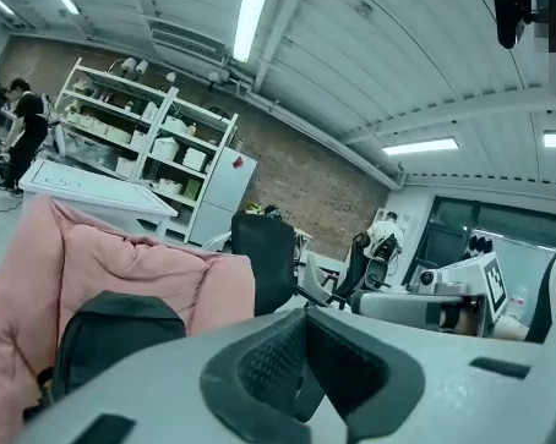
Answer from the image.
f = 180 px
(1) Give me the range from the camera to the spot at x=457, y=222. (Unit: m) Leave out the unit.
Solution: 2.72
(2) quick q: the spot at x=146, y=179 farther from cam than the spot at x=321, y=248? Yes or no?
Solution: No
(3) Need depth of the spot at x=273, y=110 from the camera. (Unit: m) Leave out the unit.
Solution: 2.99
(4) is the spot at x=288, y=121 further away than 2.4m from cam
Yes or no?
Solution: Yes
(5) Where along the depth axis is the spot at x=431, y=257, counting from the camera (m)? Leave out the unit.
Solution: 3.06
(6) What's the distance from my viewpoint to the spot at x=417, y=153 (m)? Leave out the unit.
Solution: 2.77
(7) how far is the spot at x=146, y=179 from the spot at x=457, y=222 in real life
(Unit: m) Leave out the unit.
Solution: 5.83
